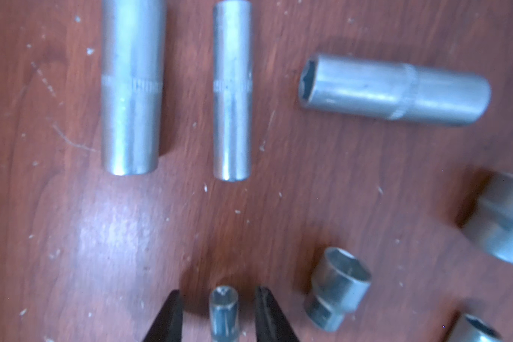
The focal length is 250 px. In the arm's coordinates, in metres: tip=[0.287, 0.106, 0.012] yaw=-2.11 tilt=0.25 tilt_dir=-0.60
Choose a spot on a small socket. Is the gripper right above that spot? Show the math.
Small socket: at (224, 327)
Where the gripper would land: (226, 307)
Error right in the picture ≈ 0.000 m
Error up in the picture ≈ -0.004 m
Picture right, in the arm's axes = (cos(yaw), sin(yaw)) = (cos(-2.11), sin(-2.11)) = (-0.513, -0.858)
Picture up, in the arm's axes = (-sin(yaw), cos(yaw)) = (0.858, -0.513)
Move = error right × picture right + error up × picture up = 0.000 × (-0.513, -0.858) + (-0.004) × (0.858, -0.513) = (-0.003, 0.002) m
Goal = tip + move = (0.287, 0.106) + (-0.003, 0.002) = (0.284, 0.108) m
Length of the move = √((-0.003)² + 0.002²) = 0.004 m
Lined up (within 0.02 m)? 0.004 < 0.02, so yes
